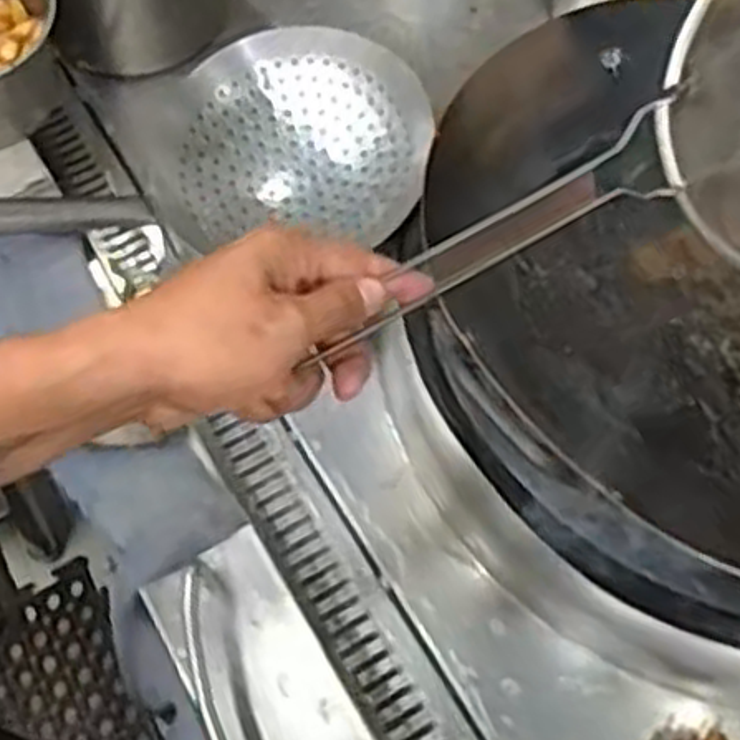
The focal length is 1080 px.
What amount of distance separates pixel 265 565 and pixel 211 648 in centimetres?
6.1

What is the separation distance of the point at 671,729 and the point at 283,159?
0.491 metres

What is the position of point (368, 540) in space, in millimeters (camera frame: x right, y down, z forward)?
(-5, 117, 817)

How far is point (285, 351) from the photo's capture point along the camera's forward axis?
1.460ft

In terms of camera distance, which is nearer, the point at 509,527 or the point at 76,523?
the point at 509,527

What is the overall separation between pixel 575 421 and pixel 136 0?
0.523m

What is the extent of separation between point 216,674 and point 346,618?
0.141 meters

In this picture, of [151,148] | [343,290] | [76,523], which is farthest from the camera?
[76,523]

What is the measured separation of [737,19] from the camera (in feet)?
1.900

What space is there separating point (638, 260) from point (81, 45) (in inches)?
20.33

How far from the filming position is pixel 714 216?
623mm

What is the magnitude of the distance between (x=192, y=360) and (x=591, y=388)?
1.192 ft

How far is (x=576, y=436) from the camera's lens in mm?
721

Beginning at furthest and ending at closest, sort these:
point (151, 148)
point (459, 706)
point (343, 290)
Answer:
point (151, 148), point (459, 706), point (343, 290)

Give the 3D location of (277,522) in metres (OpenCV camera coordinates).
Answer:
(-0.070, 0.106, 0.813)

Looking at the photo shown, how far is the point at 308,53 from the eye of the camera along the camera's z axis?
2.934 ft

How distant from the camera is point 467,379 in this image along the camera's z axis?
25.84 inches

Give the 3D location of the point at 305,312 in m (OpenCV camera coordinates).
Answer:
(-0.028, -0.025, 0.463)

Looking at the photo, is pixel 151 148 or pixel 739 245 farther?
pixel 151 148

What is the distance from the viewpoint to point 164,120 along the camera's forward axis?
2.958 feet

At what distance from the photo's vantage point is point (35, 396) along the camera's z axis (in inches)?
16.77

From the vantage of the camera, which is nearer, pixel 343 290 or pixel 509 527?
pixel 343 290

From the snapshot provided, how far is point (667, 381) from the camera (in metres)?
0.744
